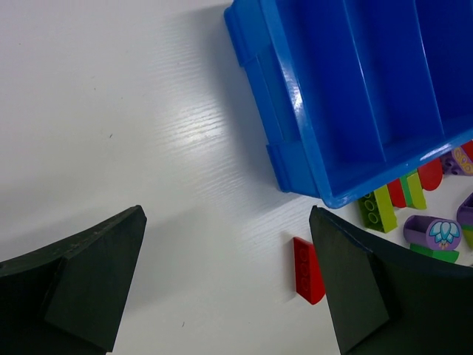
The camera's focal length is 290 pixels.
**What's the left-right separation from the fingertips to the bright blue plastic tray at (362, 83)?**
12.0 cm right or so.

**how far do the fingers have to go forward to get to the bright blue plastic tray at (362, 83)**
15.2 cm.

